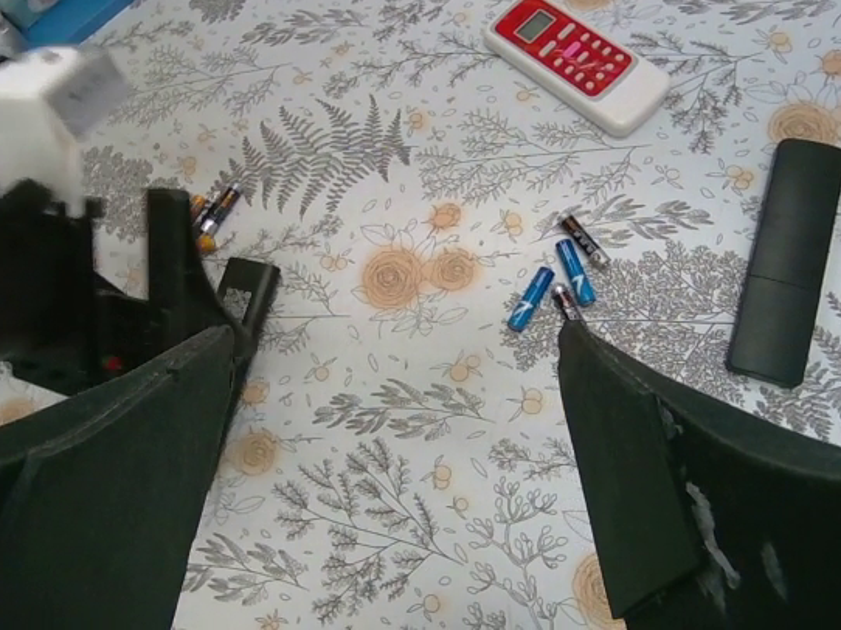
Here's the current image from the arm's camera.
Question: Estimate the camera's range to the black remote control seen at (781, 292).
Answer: The black remote control seen at (781, 292) appears at a camera distance of 34.4 cm.

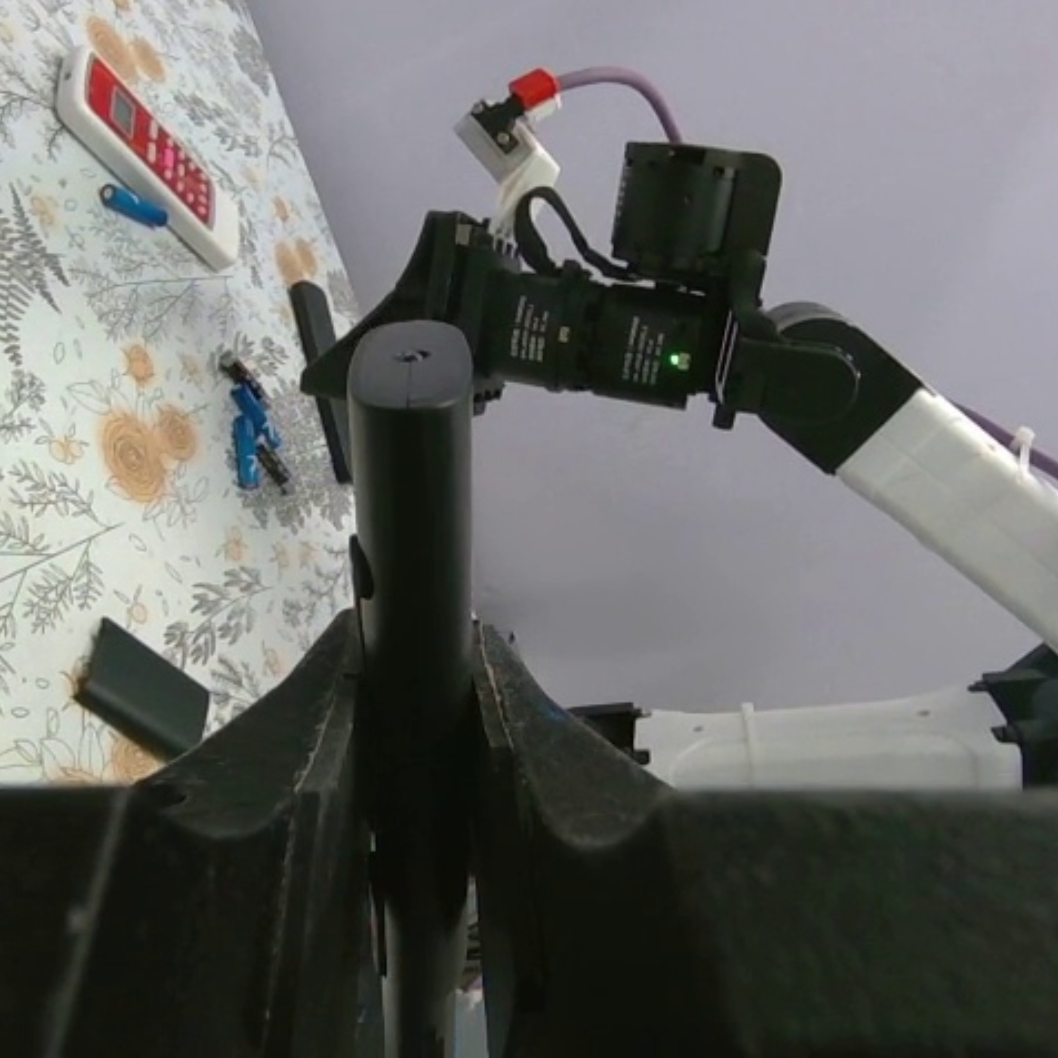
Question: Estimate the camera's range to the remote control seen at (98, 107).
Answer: The remote control seen at (98, 107) appears at a camera distance of 44.2 cm.

